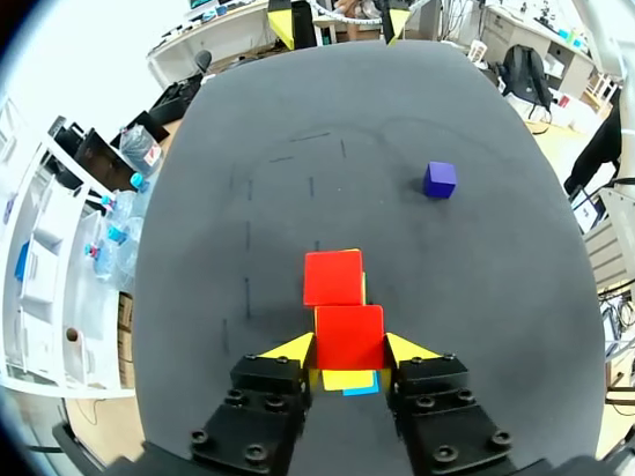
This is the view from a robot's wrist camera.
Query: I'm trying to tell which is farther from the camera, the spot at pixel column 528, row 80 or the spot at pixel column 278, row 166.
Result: spot at pixel column 528, row 80
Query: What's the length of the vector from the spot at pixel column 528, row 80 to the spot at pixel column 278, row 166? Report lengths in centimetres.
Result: 186.8
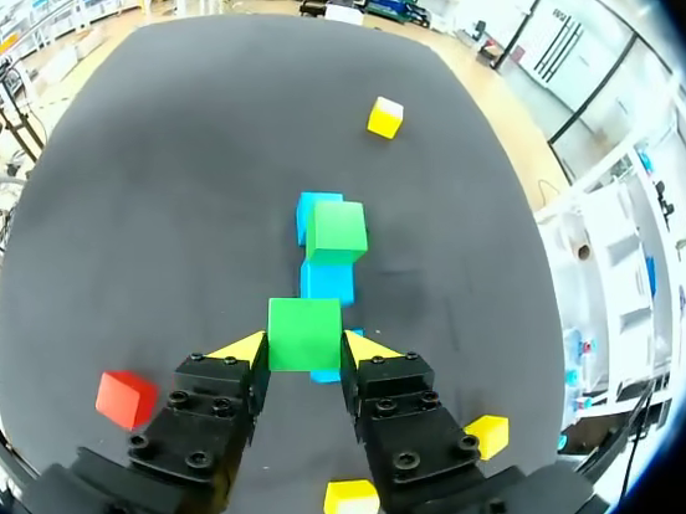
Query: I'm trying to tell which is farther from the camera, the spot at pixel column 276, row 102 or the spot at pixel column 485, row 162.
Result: spot at pixel column 485, row 162
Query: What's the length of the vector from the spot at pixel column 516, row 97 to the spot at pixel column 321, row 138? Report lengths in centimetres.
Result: 414.8
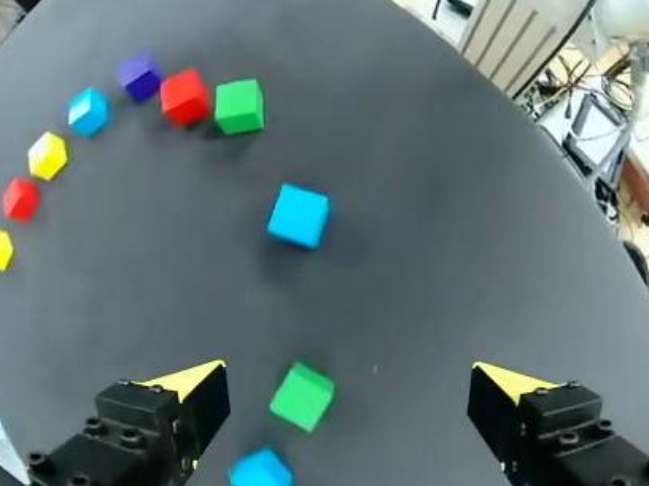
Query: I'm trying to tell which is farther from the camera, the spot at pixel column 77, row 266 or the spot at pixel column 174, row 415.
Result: spot at pixel column 77, row 266
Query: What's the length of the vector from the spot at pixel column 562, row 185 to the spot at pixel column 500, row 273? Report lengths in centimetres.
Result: 10.1
